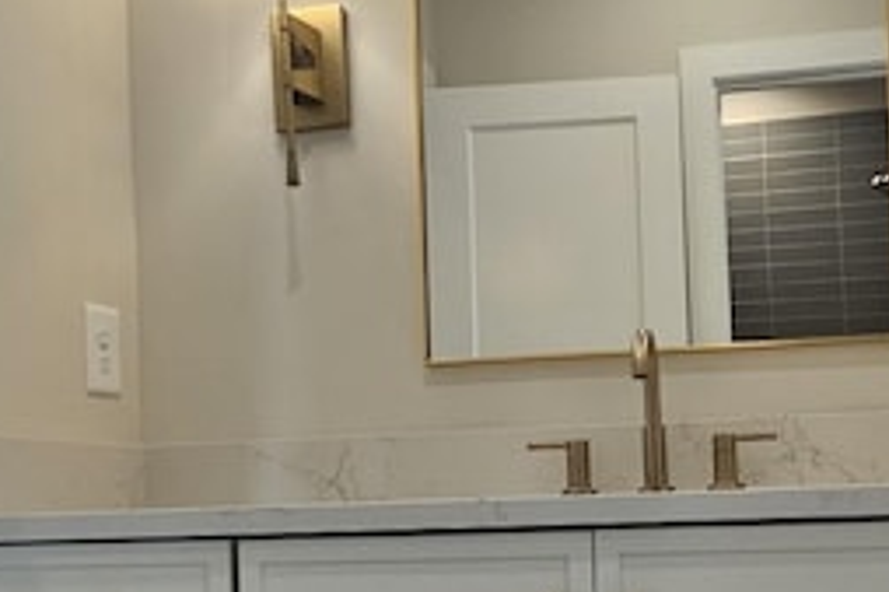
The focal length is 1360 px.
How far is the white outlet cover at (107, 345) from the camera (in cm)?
199.1
